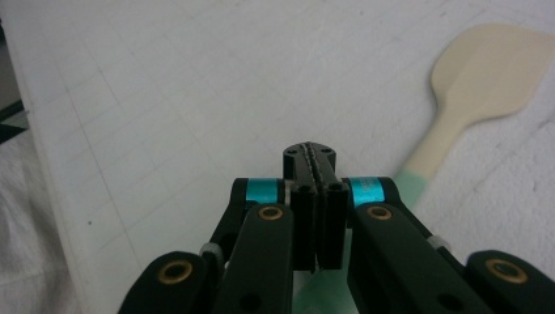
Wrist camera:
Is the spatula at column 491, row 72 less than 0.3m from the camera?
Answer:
yes
